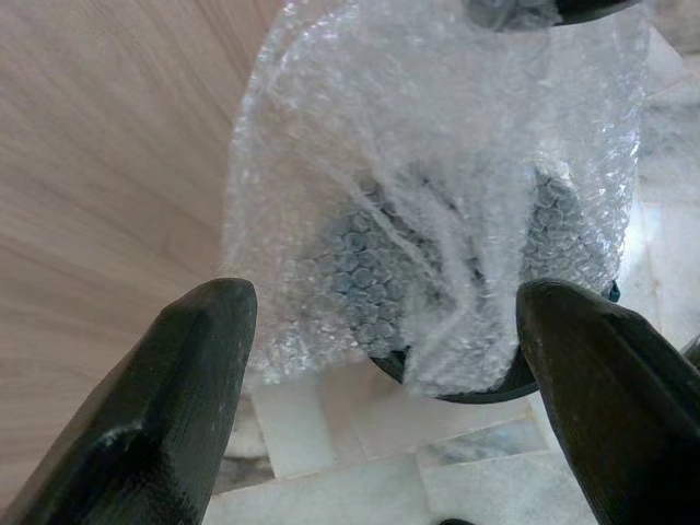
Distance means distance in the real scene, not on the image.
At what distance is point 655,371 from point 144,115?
323mm

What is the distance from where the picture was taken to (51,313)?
0.338 metres

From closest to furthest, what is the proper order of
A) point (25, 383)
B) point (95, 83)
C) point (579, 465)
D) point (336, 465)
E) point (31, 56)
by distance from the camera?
point (579, 465)
point (31, 56)
point (95, 83)
point (25, 383)
point (336, 465)

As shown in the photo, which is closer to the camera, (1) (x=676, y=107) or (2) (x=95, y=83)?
(2) (x=95, y=83)

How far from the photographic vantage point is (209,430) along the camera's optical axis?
70mm

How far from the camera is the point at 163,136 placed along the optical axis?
0.321 metres

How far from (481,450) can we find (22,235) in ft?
2.109

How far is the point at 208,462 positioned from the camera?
71mm

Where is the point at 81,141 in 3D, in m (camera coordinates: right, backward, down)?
(-0.171, -0.276, -0.077)

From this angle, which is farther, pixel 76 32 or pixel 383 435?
pixel 383 435

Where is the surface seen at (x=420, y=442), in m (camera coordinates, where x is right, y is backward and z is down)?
(0.102, -0.702, 0.279)

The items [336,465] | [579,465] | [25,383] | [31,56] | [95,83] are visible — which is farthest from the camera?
[336,465]

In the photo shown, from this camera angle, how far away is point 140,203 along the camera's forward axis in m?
0.341

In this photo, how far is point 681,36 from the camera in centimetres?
86.2

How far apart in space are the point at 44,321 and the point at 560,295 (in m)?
0.374

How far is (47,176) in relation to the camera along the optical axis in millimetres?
273

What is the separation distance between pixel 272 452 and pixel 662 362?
0.761m

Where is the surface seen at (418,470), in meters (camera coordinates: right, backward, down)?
(0.097, -0.689, 0.318)

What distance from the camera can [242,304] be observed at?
9.1 centimetres

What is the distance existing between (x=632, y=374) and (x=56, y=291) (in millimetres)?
372

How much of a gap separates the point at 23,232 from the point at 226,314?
277 mm

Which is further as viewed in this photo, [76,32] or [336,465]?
[336,465]

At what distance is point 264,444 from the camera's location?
74.7 cm
